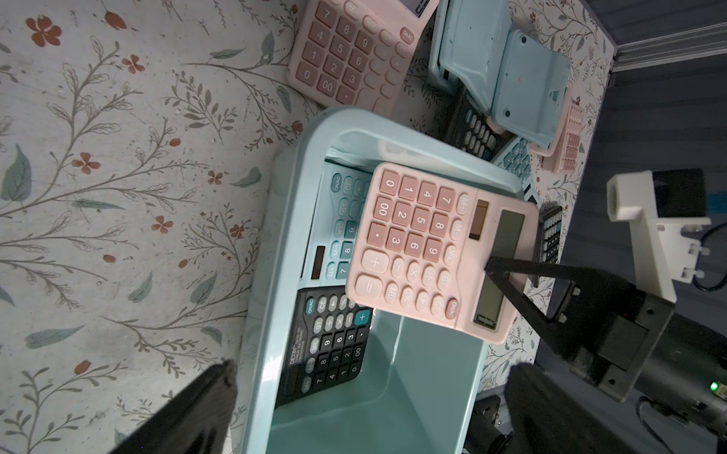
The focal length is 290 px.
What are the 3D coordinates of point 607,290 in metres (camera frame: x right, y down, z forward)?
(0.164, 0.040, 0.195)

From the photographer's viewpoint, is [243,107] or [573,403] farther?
[243,107]

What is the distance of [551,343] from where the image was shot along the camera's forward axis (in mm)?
208

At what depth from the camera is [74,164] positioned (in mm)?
206

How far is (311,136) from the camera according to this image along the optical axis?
0.476ft

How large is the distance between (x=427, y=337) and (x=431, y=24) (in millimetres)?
344

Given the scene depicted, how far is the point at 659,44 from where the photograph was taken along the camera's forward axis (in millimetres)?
584

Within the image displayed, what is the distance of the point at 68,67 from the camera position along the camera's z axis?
0.19 m

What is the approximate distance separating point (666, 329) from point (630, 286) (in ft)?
0.09

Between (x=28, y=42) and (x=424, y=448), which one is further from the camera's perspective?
(x=424, y=448)

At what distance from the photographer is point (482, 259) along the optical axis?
0.25 m

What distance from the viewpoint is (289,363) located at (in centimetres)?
29.8

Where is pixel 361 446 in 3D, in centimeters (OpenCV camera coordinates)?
(-0.2, 20.6, 29.9)

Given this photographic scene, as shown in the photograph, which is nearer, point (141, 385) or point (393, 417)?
point (141, 385)

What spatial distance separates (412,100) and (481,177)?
0.16m

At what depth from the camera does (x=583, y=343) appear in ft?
0.64

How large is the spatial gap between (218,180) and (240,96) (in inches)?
2.81
